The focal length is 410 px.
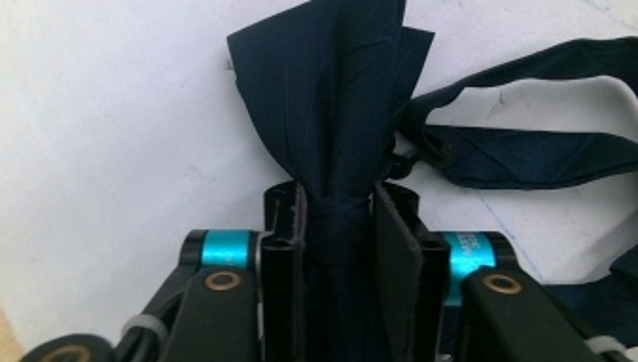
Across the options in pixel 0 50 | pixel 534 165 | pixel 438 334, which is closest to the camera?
pixel 438 334

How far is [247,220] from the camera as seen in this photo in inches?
4.63

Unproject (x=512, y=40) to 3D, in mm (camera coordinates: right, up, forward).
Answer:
(53, 38, 116)

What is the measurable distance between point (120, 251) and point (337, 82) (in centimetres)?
8.2

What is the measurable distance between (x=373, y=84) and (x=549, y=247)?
65 millimetres

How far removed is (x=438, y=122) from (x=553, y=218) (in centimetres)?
4.1

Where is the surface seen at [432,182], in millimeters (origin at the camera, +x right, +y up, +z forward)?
(29, -1, 107)

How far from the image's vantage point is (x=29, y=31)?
129mm

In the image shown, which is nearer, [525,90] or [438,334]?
[438,334]

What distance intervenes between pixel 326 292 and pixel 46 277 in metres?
0.091

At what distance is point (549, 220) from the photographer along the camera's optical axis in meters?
0.111

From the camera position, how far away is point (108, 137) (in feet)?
0.406

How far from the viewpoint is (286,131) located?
9.3cm

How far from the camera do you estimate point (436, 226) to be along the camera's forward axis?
4.46 inches

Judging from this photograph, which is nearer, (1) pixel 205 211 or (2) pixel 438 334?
(2) pixel 438 334

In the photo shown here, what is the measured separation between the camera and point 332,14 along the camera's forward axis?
0.091m

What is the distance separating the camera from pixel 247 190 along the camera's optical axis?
0.118 meters

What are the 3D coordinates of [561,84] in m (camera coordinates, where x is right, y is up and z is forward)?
(0.065, 0.026, 0.114)

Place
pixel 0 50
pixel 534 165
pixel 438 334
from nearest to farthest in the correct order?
pixel 438 334, pixel 534 165, pixel 0 50

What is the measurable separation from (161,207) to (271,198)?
4.5 cm

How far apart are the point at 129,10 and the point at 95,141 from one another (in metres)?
0.042

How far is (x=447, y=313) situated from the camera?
0.251 ft
